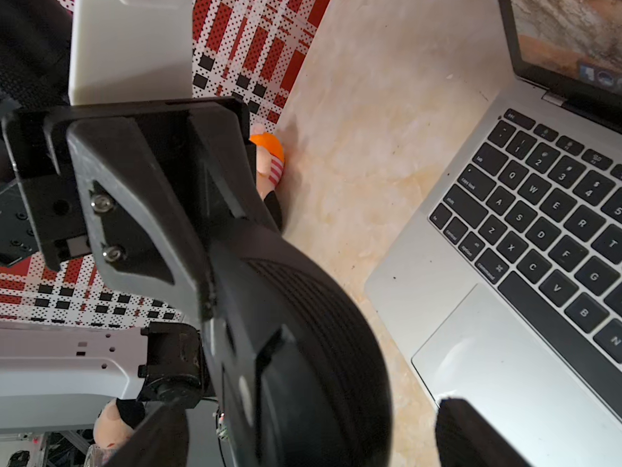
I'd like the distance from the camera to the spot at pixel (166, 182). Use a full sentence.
From the viewpoint of this photo, the spot at pixel (166, 182) is 12.0 centimetres away.

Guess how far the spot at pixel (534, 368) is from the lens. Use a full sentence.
From where the picture was taken, the spot at pixel (534, 368) is about 22.7 centimetres away.

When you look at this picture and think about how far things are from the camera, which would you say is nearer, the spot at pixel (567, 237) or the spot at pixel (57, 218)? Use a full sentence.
In the comparison between the spot at pixel (567, 237) and the spot at pixel (57, 218), the closer to the camera is the spot at pixel (57, 218).

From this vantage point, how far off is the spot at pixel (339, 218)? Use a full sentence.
The distance from the camera to the spot at pixel (339, 218) is 43.0 centimetres.

